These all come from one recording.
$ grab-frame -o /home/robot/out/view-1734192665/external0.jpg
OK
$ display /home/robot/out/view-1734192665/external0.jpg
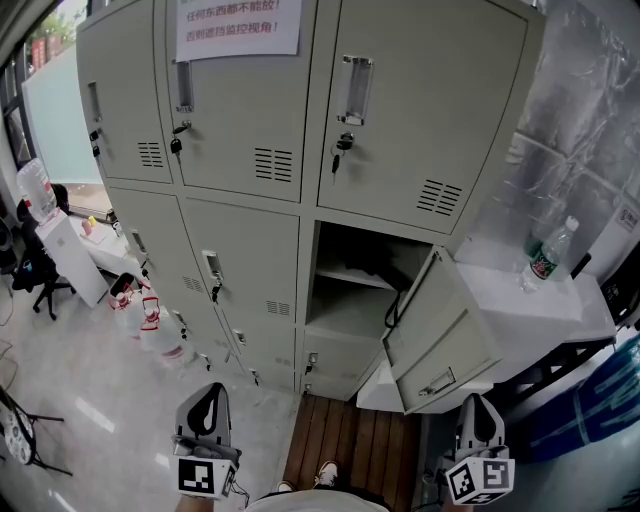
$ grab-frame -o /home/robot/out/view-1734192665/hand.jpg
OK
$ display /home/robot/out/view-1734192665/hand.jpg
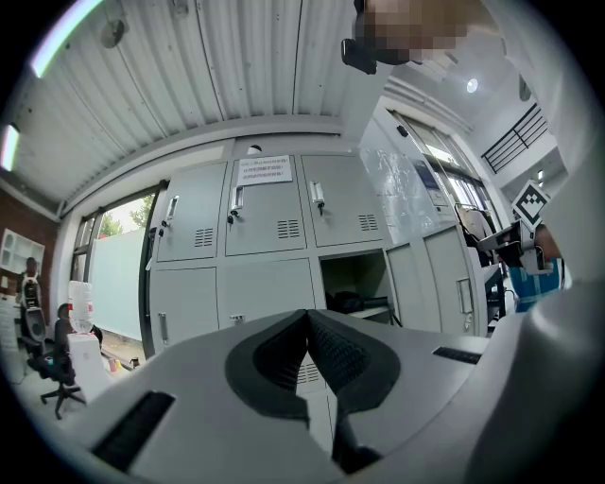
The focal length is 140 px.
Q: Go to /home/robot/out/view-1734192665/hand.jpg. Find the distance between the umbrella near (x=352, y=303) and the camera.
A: 47.2 cm
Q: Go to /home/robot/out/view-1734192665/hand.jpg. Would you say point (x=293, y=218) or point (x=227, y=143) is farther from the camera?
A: Point (x=227, y=143)
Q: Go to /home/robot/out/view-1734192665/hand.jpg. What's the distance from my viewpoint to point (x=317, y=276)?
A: 41.9 cm
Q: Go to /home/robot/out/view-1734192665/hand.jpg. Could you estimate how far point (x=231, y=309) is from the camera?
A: 36.4 cm
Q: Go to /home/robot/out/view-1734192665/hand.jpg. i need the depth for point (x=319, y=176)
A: 54.0 cm
